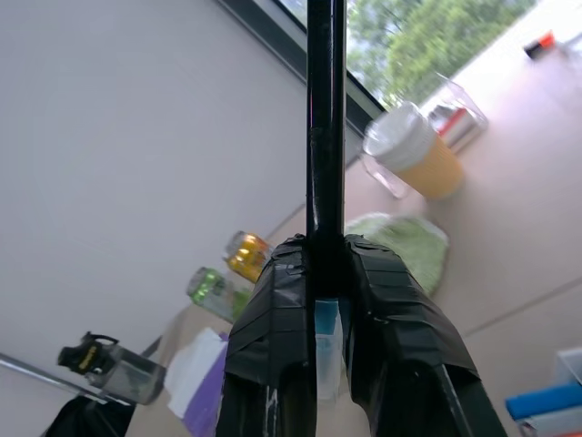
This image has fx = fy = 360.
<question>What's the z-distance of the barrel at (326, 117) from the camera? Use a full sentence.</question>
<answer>The barrel at (326, 117) sits 8.2 cm from the camera.</answer>
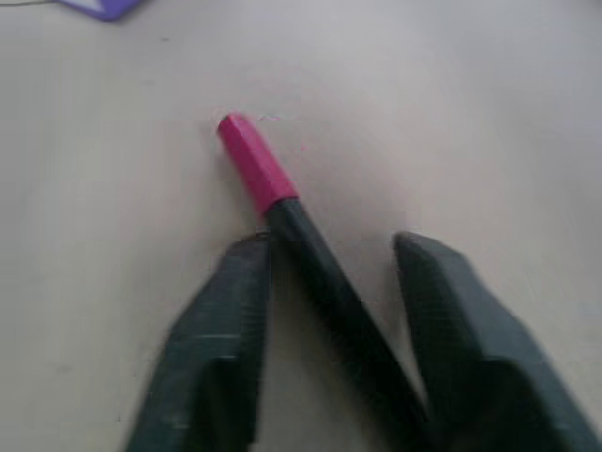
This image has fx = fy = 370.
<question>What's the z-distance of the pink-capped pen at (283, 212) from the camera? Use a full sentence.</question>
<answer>The pink-capped pen at (283, 212) sits 10.6 cm from the camera.</answer>
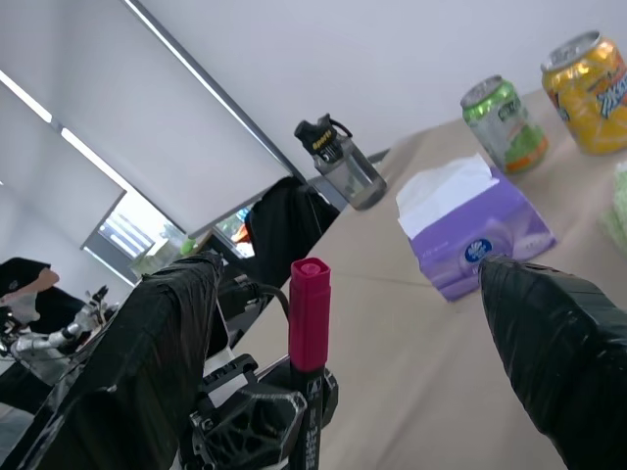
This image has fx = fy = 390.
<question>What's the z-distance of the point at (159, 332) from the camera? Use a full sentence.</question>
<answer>The point at (159, 332) sits 6.2 cm from the camera.</answer>
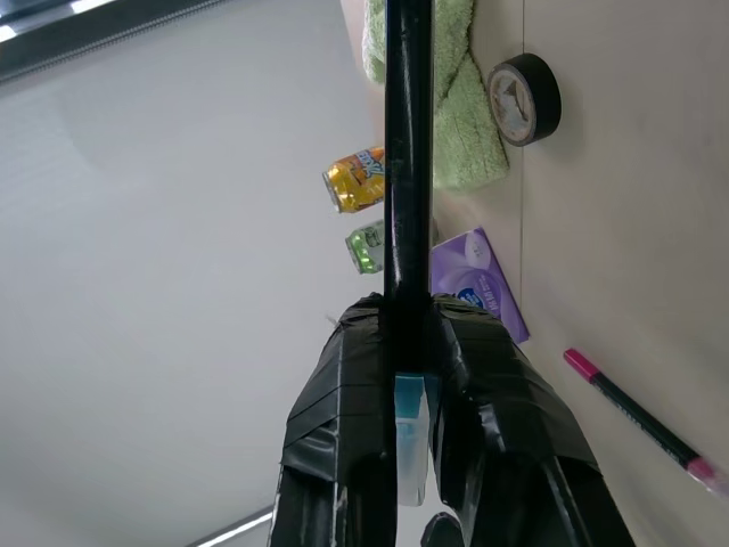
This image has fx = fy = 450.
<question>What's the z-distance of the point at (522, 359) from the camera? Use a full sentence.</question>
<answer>The point at (522, 359) sits 7.0 cm from the camera.</answer>
